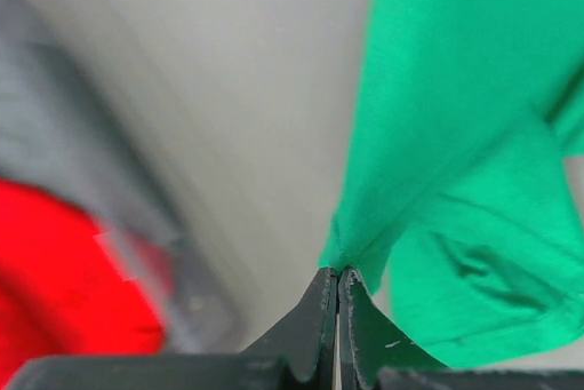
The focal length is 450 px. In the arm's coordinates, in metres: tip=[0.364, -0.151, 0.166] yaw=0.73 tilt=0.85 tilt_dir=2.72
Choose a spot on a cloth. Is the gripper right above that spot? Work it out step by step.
Cloth: pixel (479, 118)
Where the gripper would land: (434, 230)
Offset right in the image ~ 0.026 m
Offset up in the image ~ 0.062 m
Image right, in the arm's axes = (cos(yaw), sin(yaw)) = (cos(0.73), sin(0.73)) = (0.745, 0.667)
Image up, in the arm's axes = (-sin(yaw), cos(yaw)) = (-0.667, 0.745)
Move = offset right * image right + offset up * image up = 0.026 * (0.745, 0.667) + 0.062 * (-0.667, 0.745) = (-0.022, 0.064) m
New position = tip + move = (0.364, -0.151) + (-0.022, 0.064) = (0.342, -0.087) m
Distance to move = sqrt((-0.022)**2 + 0.064**2) = 0.068 m
Lined up (within 0.02 m)? 0.068 >= 0.02, so no
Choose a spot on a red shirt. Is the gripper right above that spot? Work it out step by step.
Red shirt: pixel (33, 268)
Where the gripper would land: (434, 230)
Offset right in the image ~ -0.294 m
Offset up in the image ~ -0.036 m
Image right, in the arm's axes = (cos(yaw), sin(yaw)) = (cos(0.73), sin(0.73)) = (0.745, 0.667)
Image up, in the arm's axes = (-sin(yaw), cos(yaw)) = (-0.667, 0.745)
Move = offset right * image right + offset up * image up = -0.294 * (0.745, 0.667) + (-0.036) * (-0.667, 0.745) = (-0.195, -0.223) m
New position = tip + move = (0.364, -0.151) + (-0.195, -0.223) = (0.169, -0.374) m
Distance to move = sqrt((-0.195)**2 + (-0.223)**2) = 0.296 m
Lined up (within 0.02 m)? 0.296 >= 0.02, so no
